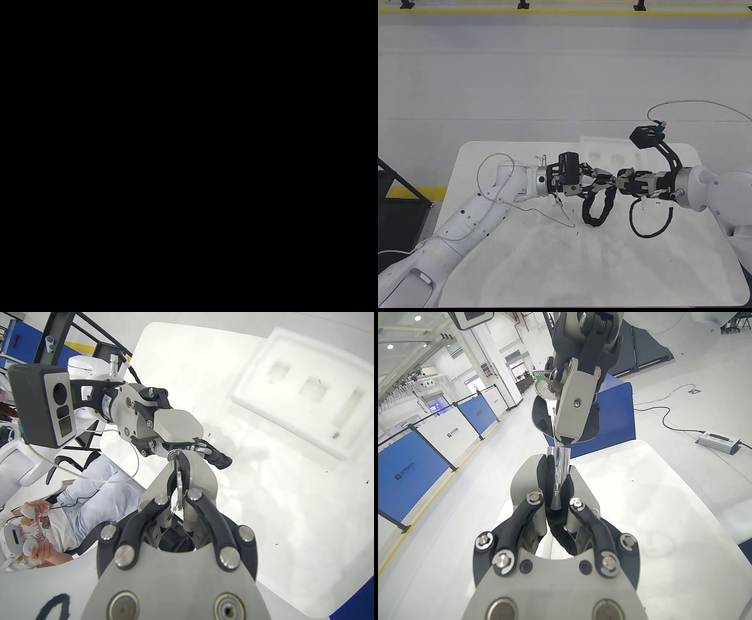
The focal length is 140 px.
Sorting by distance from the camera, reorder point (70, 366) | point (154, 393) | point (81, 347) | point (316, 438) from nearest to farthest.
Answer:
point (154, 393) → point (70, 366) → point (316, 438) → point (81, 347)

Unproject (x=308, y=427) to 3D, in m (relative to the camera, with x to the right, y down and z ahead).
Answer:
(0.289, -0.075, 0.298)

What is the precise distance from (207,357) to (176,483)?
1.600 ft

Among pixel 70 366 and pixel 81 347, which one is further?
pixel 81 347

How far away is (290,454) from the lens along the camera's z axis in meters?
0.341

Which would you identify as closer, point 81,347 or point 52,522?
point 52,522

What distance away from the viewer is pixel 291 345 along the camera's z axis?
30.5 centimetres

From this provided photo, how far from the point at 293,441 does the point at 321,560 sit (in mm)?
306

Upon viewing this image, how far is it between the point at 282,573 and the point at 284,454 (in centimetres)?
32.0

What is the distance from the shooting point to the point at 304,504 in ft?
1.070

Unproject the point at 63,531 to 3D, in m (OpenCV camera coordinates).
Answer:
(-0.616, 0.372, 0.693)

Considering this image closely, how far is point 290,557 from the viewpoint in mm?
335

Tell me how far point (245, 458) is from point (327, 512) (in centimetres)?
23.2

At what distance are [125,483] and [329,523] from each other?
770mm

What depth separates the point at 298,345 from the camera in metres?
0.299

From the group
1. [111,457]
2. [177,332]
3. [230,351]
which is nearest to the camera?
[230,351]

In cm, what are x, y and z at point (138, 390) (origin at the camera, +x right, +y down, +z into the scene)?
(-5.1, -8.4, 16.4)

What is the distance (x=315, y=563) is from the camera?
30.8 cm

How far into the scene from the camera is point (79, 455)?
6.189ft

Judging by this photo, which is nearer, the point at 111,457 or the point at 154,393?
the point at 154,393

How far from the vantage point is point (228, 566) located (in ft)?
0.174

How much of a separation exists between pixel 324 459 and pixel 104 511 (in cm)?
90.4

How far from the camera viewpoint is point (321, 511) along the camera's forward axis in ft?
1.013
